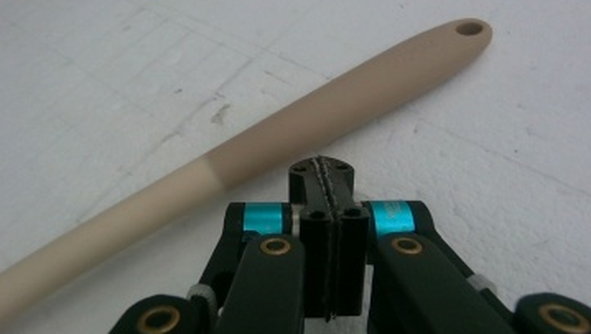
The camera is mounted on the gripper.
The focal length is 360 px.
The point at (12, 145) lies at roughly 14cm from the camera.
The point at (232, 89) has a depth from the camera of 15cm.
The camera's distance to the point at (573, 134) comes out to 13cm.
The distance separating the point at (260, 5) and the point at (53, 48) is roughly 11cm.
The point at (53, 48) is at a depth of 18cm.
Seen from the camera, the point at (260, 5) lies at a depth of 18cm.
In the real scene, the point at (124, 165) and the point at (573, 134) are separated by 16cm, point to point.
